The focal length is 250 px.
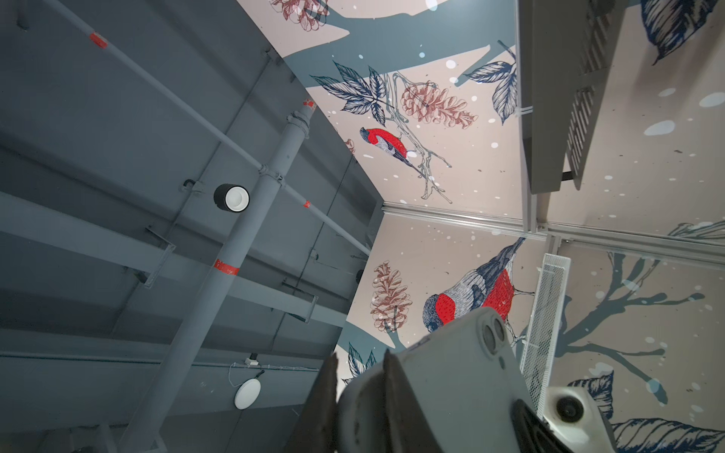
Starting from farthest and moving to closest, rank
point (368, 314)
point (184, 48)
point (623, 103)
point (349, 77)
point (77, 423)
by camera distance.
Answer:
point (184, 48) → point (77, 423) → point (368, 314) → point (349, 77) → point (623, 103)

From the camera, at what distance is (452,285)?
83.5 cm

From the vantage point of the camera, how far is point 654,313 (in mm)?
585

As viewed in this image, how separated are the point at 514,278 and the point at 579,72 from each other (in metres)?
0.642

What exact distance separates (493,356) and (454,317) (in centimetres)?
70.1

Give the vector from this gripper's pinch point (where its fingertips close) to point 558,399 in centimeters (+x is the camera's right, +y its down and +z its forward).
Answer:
(16.9, 8.9, 12.2)

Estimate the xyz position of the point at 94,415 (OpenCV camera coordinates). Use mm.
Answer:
(-1674, 1127, 1599)

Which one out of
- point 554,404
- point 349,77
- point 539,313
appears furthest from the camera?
point 539,313

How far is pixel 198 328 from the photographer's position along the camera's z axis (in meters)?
1.653

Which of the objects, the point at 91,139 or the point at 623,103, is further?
the point at 91,139

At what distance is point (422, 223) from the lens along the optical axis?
38.61 inches

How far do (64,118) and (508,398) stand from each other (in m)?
2.652

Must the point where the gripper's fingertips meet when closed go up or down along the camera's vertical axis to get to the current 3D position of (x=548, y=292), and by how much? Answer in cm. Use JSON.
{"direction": "down", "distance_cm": 11.3}

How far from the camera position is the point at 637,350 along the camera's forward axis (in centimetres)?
57.6

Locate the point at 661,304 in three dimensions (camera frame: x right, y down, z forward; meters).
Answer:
(0.694, 0.174, 0.585)

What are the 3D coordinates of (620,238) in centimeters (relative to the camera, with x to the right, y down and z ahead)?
(66.2, 3.6, 64.8)

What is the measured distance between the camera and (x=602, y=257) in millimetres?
672

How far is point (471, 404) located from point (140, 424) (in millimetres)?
2179

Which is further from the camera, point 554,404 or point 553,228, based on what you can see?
point 553,228

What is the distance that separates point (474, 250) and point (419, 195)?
0.833ft

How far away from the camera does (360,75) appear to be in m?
0.575

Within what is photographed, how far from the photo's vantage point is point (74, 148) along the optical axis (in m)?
1.728

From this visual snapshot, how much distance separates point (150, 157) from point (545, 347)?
2.678 meters

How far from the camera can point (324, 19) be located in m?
0.491

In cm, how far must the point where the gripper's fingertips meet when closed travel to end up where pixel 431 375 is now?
3.6

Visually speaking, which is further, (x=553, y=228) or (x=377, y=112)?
(x=553, y=228)

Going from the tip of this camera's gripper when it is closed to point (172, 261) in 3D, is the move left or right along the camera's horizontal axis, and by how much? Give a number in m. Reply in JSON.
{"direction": "left", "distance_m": 1.292}
